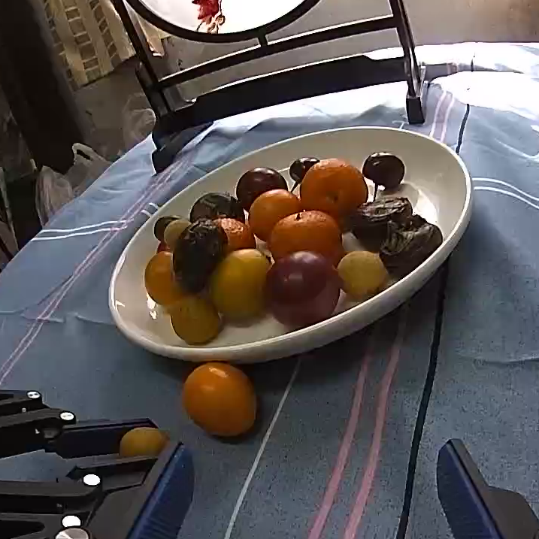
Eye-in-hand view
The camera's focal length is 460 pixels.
Dragging the mouse pointer from the orange at (216,396) to the dark fruit at (304,281) in this image, which way would it move, left or right?
A: right B: left
Answer: A: right
From the viewpoint of someone looking back toward the camera, is the orange at (216,396) right of the dark fruit at (304,281)?
A: no B: yes
Answer: B: yes
